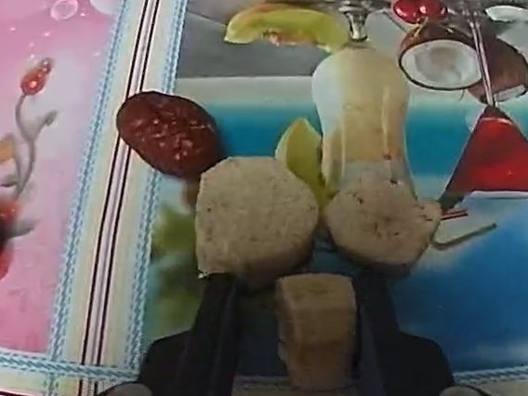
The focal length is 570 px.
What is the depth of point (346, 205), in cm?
12.7
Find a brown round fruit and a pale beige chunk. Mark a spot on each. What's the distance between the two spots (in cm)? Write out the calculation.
Brown round fruit: pixel (169, 130), depth: about 13.8 cm
Pale beige chunk: pixel (257, 214), depth: about 12.3 cm
Gap in the image plane: about 2.9 cm
Depth gap = 13.8 - 12.3 = 1.5 cm
Total distance = sqrt(gap in the image plane^2 + depth gap^2) = sqrt(2.9^2 + 1.5^2) = 3.3 cm
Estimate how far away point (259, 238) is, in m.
0.121
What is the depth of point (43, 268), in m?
0.131
